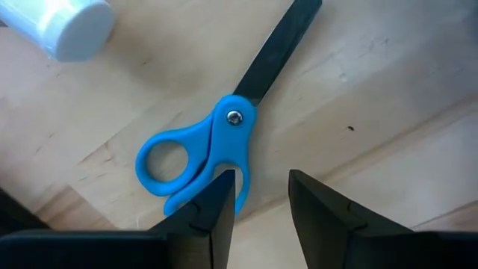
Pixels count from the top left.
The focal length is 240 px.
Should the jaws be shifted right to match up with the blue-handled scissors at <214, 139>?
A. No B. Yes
A
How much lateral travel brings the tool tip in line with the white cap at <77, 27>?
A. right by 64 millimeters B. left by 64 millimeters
B
